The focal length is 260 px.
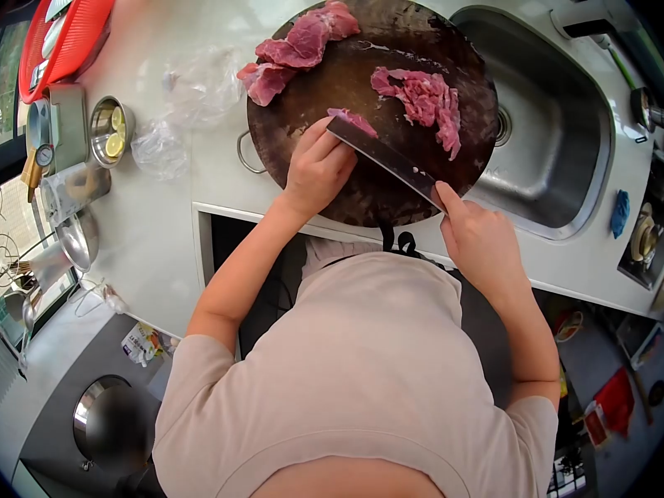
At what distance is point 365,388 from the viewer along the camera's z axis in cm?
16.4

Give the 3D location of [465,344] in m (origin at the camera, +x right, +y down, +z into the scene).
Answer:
(0.136, 0.096, 0.221)

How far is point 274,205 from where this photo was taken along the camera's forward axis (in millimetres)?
323

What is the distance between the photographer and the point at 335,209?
0.357 m

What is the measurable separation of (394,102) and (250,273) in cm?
28.8

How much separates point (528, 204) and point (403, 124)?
431mm

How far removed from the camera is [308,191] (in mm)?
285

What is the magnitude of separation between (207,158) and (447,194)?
1.214 ft

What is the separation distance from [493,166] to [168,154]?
2.264 feet

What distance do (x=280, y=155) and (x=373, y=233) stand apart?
186 mm

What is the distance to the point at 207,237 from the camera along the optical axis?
0.472 metres

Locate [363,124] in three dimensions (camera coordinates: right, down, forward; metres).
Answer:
(0.038, -0.148, 0.277)

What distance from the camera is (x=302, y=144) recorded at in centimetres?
26.8

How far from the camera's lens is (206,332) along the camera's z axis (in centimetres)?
28.7

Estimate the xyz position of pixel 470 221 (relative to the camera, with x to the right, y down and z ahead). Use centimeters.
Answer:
(12.7, -2.5, 20.8)

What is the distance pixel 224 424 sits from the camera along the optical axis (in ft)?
0.480

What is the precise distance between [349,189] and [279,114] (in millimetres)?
140

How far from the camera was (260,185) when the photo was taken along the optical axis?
1.289 ft
